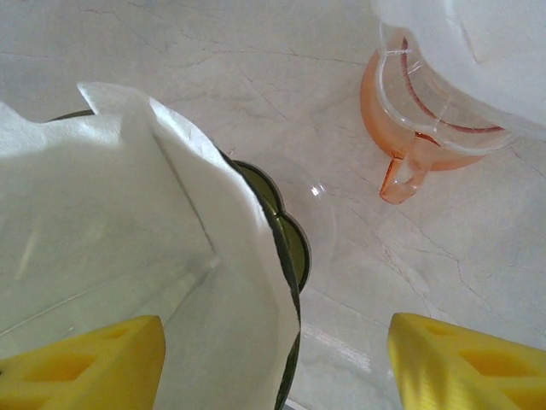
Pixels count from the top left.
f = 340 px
Operator: Depth of the point at <432, 148> from the viewer? No need to be exact. Answer in a sentence.
Robot: It's 18 cm away.
Operator: How far do you reckon the point at <253, 51> is from the point at <473, 363>? No need to be exact. Tell me briefly.
Robot: Around 26 cm, point to point.
Operator: Quick sanity check: the point at <253, 51> more than 10 cm out from the camera? Answer yes or no.
Robot: yes
Operator: Say the depth of the point at <340, 318>. No need to be exact. Tell me briefly.
Robot: 26 cm.
Operator: Could you tell me how far apart the point at <340, 318> and the point at <432, 148> really are? No need to be exact. Answer in a sentence.
Robot: The distance is about 15 cm.
Operator: Work out how far the point at <478, 293> is from the camera's viewpoint. No need to be exact. Answer in a sentence.
Robot: Its depth is about 24 cm.
Operator: Roughly how far is the point at <23, 114> from the point at <195, 38> in the actual scene? No need to be exact. Tell me briefly.
Robot: About 18 cm.
Operator: Give the range difference of the point at <195, 38> relative to the point at <473, 363>. No need to be exact. Tell me briefly.
Robot: 21 cm farther.
